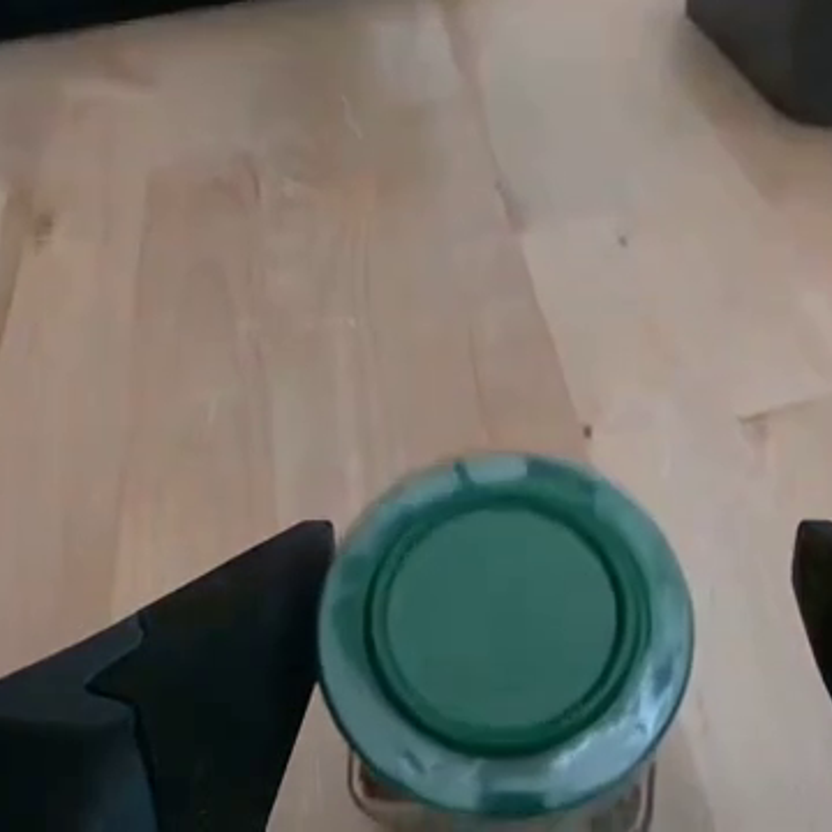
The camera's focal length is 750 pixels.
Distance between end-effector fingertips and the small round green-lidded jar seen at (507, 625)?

Approximately 0.9 in.

